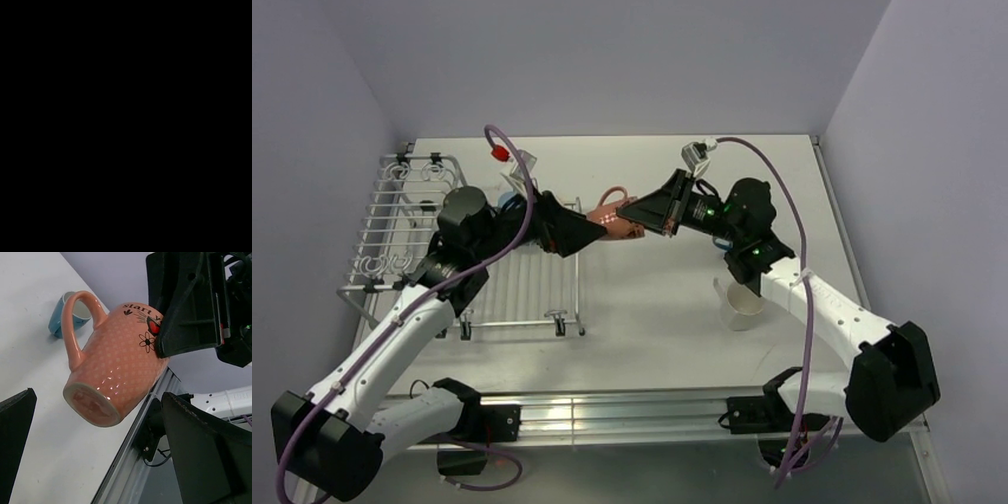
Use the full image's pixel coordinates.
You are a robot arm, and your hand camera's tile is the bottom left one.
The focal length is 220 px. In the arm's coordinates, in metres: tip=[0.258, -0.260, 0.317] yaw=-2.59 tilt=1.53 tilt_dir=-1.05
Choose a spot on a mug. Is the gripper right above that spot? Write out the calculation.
Mug: at (116, 368)
Spot straight below the gripper: (97, 395)
Offset right in the image ≈ 0.003 m
Offset up in the image ≈ 0.014 m
Image right, in the arm's axes = (cos(yaw), sin(yaw)) = (cos(-2.59), sin(-2.59)) = (-0.852, -0.524)
Image up, in the arm's axes = (-sin(yaw), cos(yaw)) = (0.524, -0.852)
Move = offset right · image right + offset up · image up = 0.003 · (-0.852, -0.524) + 0.014 · (0.524, -0.852) = (0.005, -0.013) m
New position = tip + move = (0.258, -0.260) + (0.005, -0.013) = (0.263, -0.273) m
Length of the move = √(0.005² + (-0.013)²) = 0.014 m
Lined up (within 0.02 m)? 0.014 < 0.02, so yes
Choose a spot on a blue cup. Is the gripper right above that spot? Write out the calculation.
Blue cup: at (56, 319)
Spot straight below the gripper: (97, 395)
Offset right in the image ≈ 0.036 m (measured in the arm's xy plane; from this camera angle, the point appears left of the landing spot)
Offset up in the image ≈ 0.317 m
Image right, in the arm's axes = (cos(yaw), sin(yaw)) = (cos(-2.59), sin(-2.59)) = (-0.852, -0.524)
Image up, in the arm's axes = (-sin(yaw), cos(yaw)) = (0.524, -0.852)
Move = offset right · image right + offset up · image up = 0.036 · (-0.852, -0.524) + 0.317 · (0.524, -0.852) = (0.135, -0.289) m
New position = tip + move = (0.258, -0.260) + (0.135, -0.289) = (0.393, -0.549) m
Length of the move = √(0.135² + (-0.289)²) = 0.319 m
Lined up (within 0.02 m)? 0.319 ≥ 0.02, so no
